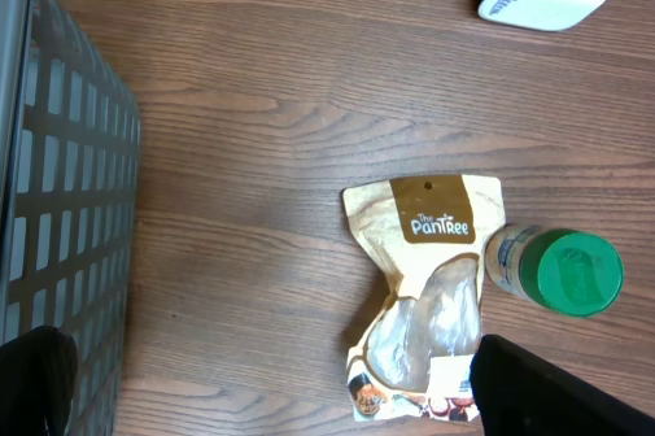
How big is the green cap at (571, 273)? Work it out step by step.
Real size ≈ 6.3 cm
Edge pixels: (562, 312), (582, 232)
Size in the image = sqrt((582 - 562)^2 + (312 - 232)^2) = 82 px
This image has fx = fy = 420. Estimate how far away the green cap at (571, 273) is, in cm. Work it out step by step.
Distance = focal length * real size / size in the image = 420 * 6.3 / 82 = 32.3 cm
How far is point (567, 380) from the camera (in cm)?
7.0
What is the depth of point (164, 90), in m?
0.41
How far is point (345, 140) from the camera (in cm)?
40.5
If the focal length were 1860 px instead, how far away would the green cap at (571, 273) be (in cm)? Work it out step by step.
Distance = focal length * real size / size in the image = 1860 * 6.3 / 82 = 142.9 cm
